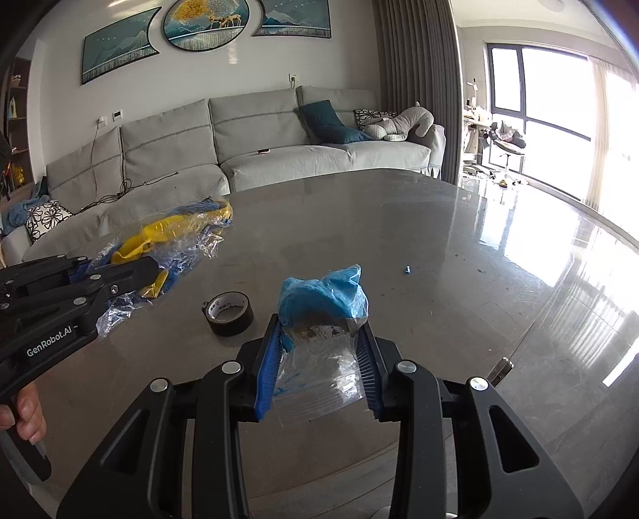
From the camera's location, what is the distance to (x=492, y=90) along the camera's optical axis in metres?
2.234

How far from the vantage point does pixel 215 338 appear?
0.220m

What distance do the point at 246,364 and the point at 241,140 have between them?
71.07 inches

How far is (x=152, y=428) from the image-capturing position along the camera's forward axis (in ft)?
0.143

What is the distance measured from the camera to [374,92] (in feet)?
6.547

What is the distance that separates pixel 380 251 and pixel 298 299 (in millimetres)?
246

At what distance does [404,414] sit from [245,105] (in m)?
2.002

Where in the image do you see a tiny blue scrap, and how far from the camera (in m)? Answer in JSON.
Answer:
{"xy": [407, 268], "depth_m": 0.298}

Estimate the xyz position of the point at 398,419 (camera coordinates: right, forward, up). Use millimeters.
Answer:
(25, 63, -49)

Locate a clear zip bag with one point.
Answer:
(324, 315)

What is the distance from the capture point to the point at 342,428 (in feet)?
0.471

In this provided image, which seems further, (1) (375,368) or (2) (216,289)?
(2) (216,289)

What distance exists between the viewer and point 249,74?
154.5cm

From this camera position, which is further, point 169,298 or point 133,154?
point 133,154

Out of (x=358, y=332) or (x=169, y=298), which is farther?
(x=169, y=298)

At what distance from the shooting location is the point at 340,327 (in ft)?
0.365

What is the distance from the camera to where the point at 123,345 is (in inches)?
8.02

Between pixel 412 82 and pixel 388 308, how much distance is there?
94.98 inches

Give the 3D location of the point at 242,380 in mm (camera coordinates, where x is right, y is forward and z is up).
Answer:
(-26, 72, -39)
